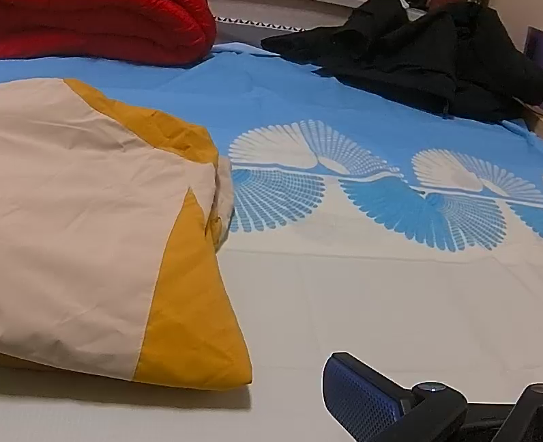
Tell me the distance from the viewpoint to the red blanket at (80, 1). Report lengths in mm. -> 917
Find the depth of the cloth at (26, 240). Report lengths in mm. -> 346
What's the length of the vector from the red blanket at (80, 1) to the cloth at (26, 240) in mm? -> 760
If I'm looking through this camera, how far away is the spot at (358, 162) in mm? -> 786
